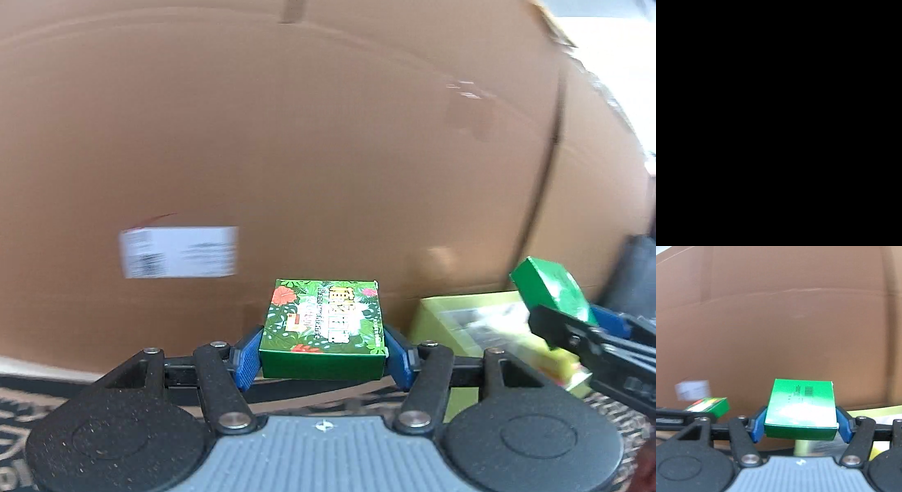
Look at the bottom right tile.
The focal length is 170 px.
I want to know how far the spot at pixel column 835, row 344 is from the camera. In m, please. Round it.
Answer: 0.27 m
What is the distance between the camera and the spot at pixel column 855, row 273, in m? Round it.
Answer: 0.24 m
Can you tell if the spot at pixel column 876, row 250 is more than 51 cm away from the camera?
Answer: no
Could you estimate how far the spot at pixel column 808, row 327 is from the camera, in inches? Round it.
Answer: 11 in
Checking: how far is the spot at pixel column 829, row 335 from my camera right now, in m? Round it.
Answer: 0.27 m
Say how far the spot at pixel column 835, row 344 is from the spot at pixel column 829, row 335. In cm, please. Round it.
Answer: 2 cm
